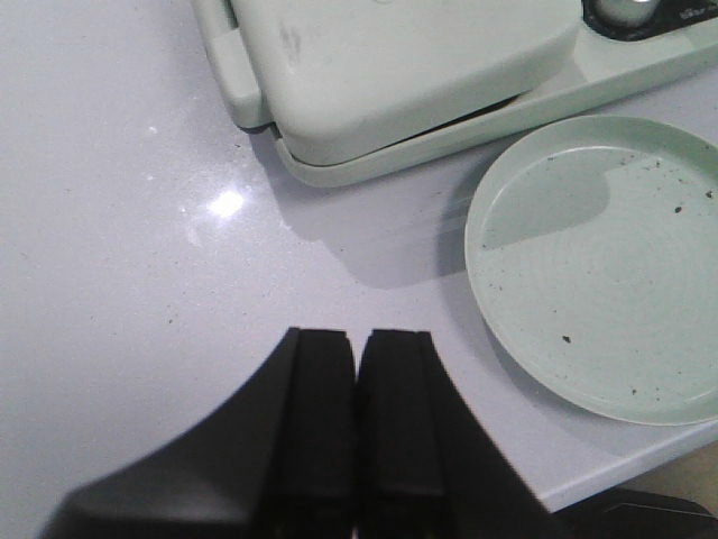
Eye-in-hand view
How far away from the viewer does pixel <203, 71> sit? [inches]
16
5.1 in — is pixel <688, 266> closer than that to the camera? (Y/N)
N
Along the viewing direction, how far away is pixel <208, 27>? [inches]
12
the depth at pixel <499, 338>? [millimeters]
296
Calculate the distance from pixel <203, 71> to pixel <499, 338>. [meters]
0.28
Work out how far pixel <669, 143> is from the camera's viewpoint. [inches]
14
